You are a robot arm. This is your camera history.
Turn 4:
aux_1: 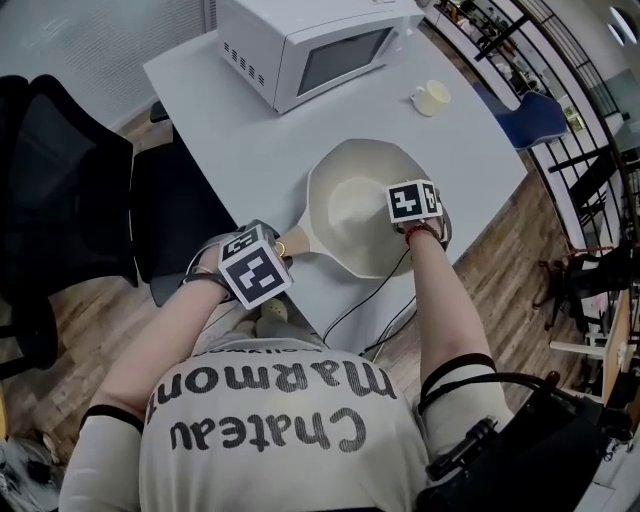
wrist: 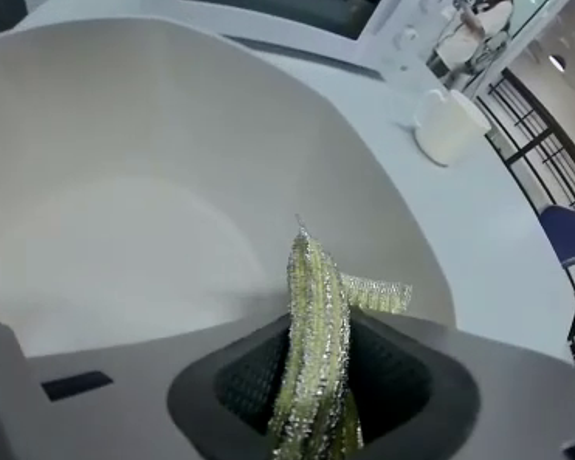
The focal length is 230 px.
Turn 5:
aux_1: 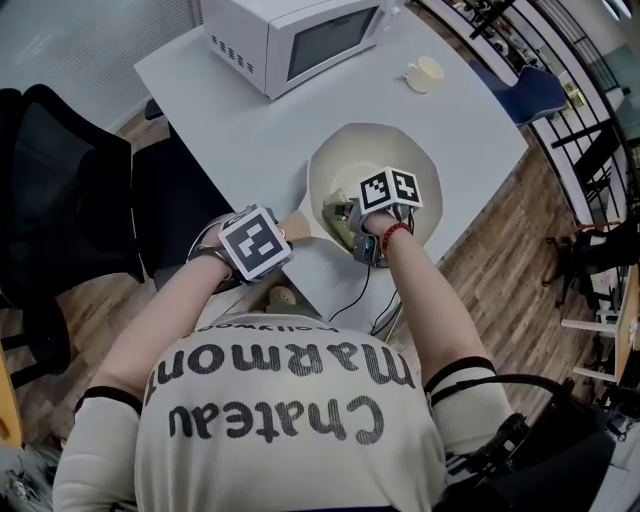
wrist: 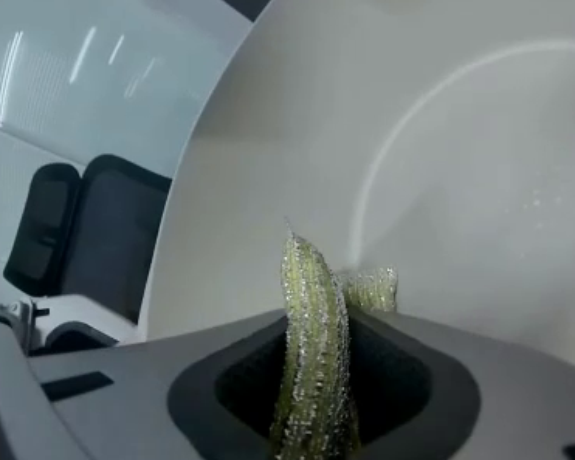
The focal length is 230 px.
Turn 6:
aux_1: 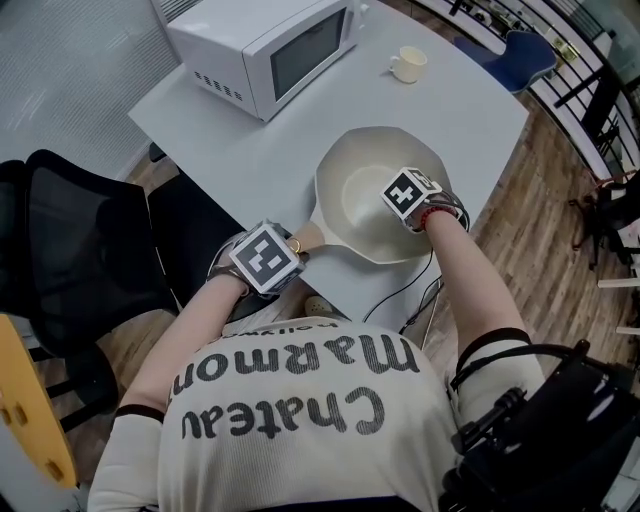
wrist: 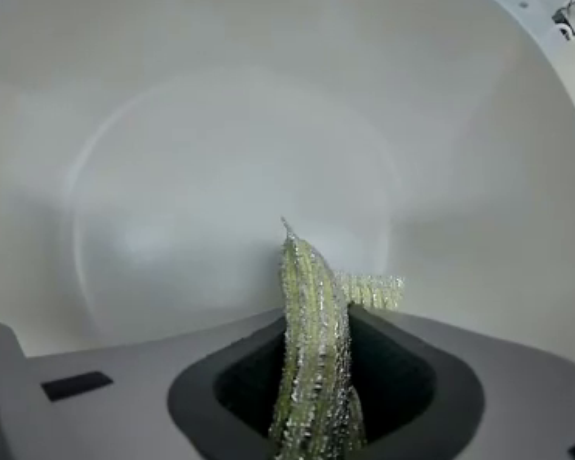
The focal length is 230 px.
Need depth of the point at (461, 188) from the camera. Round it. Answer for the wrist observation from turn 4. 28 centimeters.
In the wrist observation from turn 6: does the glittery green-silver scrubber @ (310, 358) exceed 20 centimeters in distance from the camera No.
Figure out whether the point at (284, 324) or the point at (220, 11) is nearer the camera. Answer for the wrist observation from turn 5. The point at (284, 324).
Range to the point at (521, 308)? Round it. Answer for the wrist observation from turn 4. 21 centimeters.
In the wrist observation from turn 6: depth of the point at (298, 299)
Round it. 9 centimeters.
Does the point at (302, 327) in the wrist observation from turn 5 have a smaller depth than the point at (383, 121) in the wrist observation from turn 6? Yes.
